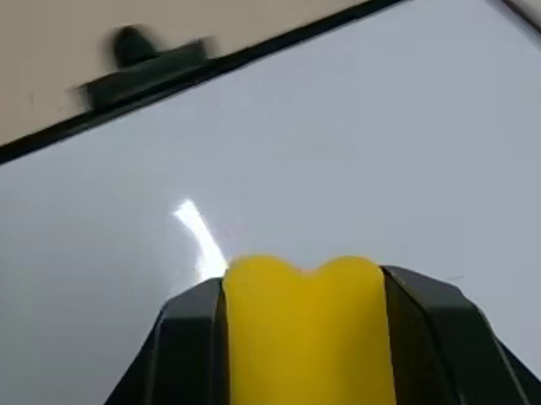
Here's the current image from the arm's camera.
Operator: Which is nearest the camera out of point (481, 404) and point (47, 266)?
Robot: Point (481, 404).
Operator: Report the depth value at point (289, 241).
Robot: 12.8 centimeters.
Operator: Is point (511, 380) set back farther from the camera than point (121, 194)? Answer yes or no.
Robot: No.
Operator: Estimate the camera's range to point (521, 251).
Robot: 12.8 centimeters.
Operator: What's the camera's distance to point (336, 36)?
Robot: 15.9 centimeters.
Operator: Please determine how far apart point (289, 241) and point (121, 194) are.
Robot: 3.5 centimeters.
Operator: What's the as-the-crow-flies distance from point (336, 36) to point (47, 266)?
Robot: 8.5 centimeters.
